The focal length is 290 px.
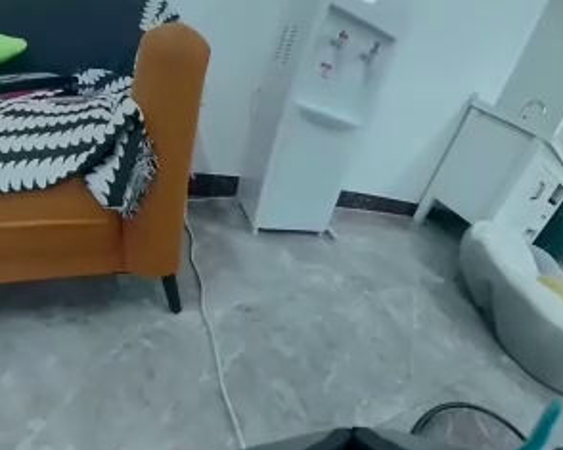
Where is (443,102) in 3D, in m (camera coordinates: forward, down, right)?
(1.332, -0.672, 0.791)

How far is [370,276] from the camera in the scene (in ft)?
3.20

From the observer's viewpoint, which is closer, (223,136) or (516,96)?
(223,136)

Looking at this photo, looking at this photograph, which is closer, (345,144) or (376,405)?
(376,405)

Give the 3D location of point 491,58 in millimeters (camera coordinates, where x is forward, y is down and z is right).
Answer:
(1253, -972, 1052)

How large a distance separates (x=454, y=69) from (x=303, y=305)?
4.487 feet

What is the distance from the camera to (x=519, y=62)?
4.863ft

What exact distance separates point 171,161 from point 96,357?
0.40 meters

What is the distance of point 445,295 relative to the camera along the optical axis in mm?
993

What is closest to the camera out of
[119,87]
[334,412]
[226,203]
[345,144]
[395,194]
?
[334,412]

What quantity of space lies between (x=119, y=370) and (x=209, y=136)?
83.1cm

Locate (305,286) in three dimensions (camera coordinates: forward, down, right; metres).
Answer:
(0.837, 0.179, 0.067)

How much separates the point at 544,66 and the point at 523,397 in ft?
7.87

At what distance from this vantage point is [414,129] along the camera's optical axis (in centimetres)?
137.2

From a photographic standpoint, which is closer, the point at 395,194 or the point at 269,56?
the point at 269,56

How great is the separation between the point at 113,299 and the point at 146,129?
1.446 feet

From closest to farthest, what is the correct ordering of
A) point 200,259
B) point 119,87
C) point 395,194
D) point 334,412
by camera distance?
point 334,412, point 119,87, point 200,259, point 395,194

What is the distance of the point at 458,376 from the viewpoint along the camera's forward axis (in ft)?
2.06

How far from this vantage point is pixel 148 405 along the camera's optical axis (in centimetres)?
44.0

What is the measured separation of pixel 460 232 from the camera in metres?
1.78

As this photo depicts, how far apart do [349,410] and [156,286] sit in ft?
1.76

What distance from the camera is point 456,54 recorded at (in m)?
1.20

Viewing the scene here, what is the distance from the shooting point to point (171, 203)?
0.45 meters
